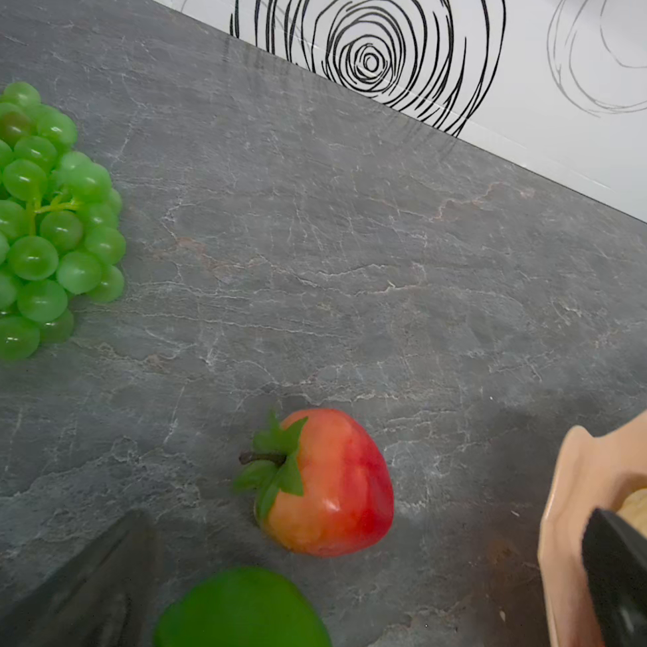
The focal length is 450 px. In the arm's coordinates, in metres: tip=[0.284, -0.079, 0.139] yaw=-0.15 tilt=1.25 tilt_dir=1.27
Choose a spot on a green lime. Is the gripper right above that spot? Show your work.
Green lime: at (245, 619)
Where the gripper would land: (258, 612)
Gap right in the image ≈ -0.005 m
Gap up in the image ≈ -0.003 m
Image right, in the arm's axes = (cos(yaw), sin(yaw)) = (cos(-0.15), sin(-0.15)) = (0.989, -0.149)
Image up, in the arm's axes = (-sin(yaw), cos(yaw)) = (0.149, 0.989)
Move = gap right · image right + gap up · image up = -0.005 · (0.989, -0.149) + (-0.003) · (0.149, 0.989) = (-0.005, -0.002) m
Goal = tip + move = (0.284, -0.079) + (-0.005, -0.002) = (0.279, -0.081) m
Length of the move = √((-0.005)² + (-0.002)²) = 0.005 m
Lined up (within 0.02 m)? 0.005 < 0.02, so yes
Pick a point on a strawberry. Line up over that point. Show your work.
Strawberry: at (325, 486)
Where the gripper would land: (258, 612)
Gap right in the image ≈ 0.020 m
Gap up in the image ≈ 0.041 m
Image right, in the arm's axes = (cos(yaw), sin(yaw)) = (cos(-0.15), sin(-0.15)) = (0.989, -0.149)
Image up, in the arm's axes = (-sin(yaw), cos(yaw)) = (0.149, 0.989)
Move = gap right · image right + gap up · image up = 0.020 · (0.989, -0.149) + 0.041 · (0.149, 0.989) = (0.026, 0.038) m
Goal = tip + move = (0.284, -0.079) + (0.026, 0.038) = (0.310, -0.041) m
Length of the move = √(0.026² + 0.038²) = 0.046 m
Lined up to begin with (within 0.02 m)? 0.046 ≥ 0.02, so no
